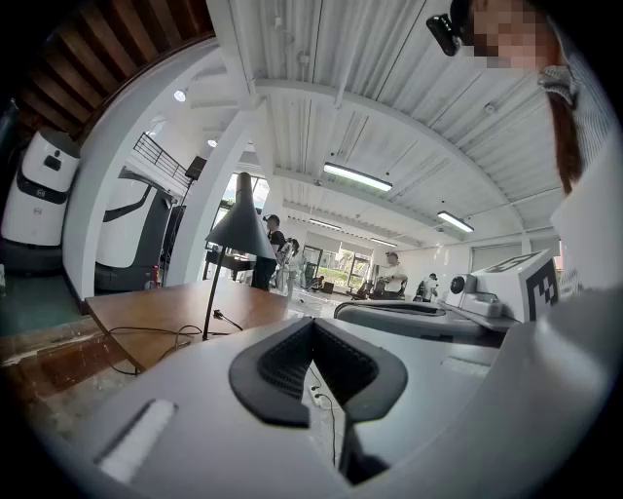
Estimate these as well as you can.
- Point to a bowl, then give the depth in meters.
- I can't find the bowl in this picture.
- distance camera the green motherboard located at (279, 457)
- I can't see the green motherboard here.
